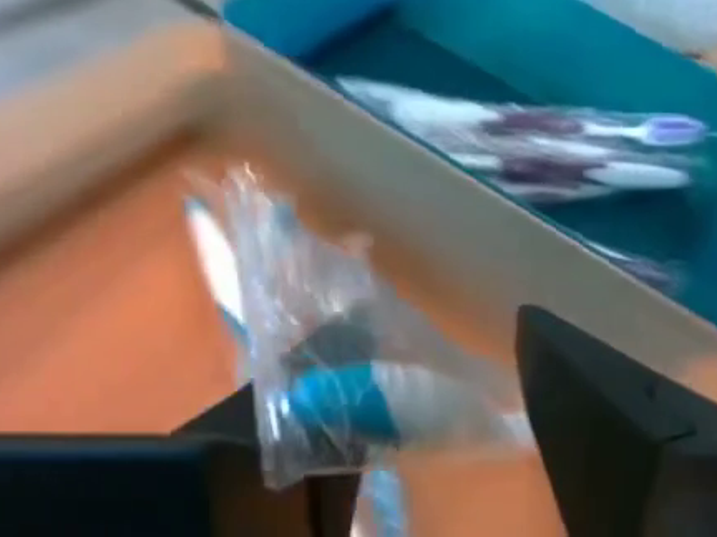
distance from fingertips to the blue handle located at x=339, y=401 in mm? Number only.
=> 43
